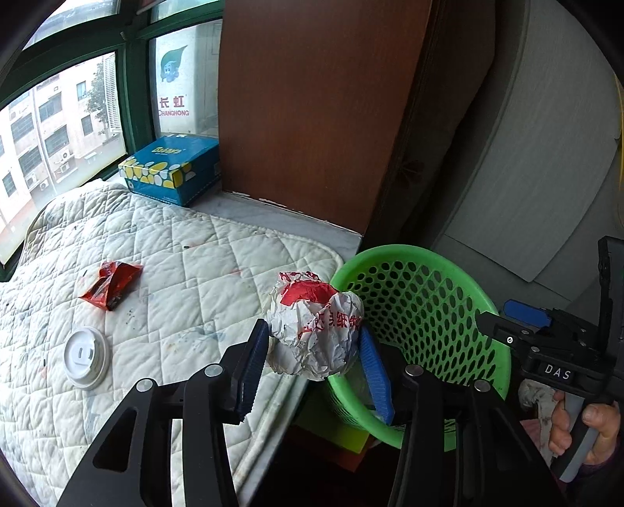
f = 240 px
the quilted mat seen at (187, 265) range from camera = 322 millimetres
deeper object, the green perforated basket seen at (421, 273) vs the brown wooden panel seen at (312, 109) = The green perforated basket
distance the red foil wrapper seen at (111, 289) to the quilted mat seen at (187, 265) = 126 millimetres
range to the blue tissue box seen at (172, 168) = 354 millimetres
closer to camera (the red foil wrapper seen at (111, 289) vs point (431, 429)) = Point (431, 429)
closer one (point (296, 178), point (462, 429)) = Point (462, 429)
